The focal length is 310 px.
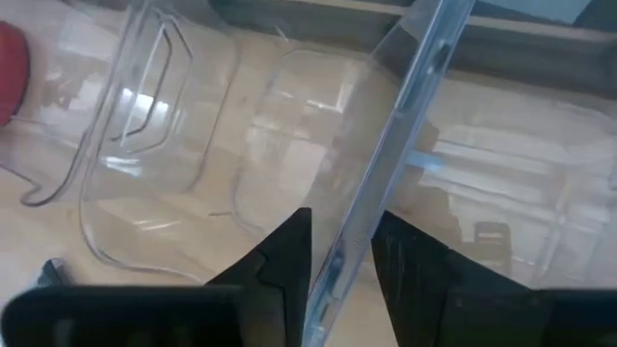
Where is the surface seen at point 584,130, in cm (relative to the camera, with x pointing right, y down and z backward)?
(15.5, -2.4, -17.3)

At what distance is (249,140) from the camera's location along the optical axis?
24.5 cm

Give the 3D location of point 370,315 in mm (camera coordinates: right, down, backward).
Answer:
(41, 92, -201)

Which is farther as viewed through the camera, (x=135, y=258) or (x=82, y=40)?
(x=82, y=40)

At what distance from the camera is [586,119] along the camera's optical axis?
6.80 inches

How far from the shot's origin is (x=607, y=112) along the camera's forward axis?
170mm

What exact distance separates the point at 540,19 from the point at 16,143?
488 mm

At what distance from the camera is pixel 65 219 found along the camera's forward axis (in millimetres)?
306

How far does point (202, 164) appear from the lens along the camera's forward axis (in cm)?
25.8

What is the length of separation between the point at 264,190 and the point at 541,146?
17.9 cm

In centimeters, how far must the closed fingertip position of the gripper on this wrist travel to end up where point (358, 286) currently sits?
11.4

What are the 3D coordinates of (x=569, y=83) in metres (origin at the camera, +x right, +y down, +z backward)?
(0.150, -0.051, -0.177)

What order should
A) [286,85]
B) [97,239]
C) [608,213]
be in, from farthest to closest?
[97,239] → [286,85] → [608,213]

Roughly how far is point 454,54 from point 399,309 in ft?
0.58

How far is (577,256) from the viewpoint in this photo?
168 mm

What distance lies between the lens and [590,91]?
0.17 metres

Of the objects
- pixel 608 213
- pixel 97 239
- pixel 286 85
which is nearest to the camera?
pixel 608 213

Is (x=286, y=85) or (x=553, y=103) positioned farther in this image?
(x=286, y=85)

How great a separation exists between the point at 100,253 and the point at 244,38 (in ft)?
0.76

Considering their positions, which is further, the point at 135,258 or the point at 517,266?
the point at 135,258

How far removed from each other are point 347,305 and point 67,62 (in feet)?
1.23

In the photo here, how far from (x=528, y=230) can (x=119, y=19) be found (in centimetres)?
39.2

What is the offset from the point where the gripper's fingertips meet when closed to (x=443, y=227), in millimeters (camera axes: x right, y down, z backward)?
(74, 15, -82)

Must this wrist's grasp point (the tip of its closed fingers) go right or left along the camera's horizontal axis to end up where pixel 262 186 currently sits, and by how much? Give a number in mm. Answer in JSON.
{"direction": "left", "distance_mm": 44}

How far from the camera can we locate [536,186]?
178 mm

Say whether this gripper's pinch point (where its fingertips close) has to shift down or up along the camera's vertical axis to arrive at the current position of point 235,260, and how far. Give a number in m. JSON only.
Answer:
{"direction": "down", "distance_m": 0.048}

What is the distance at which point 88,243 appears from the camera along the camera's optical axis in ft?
0.96
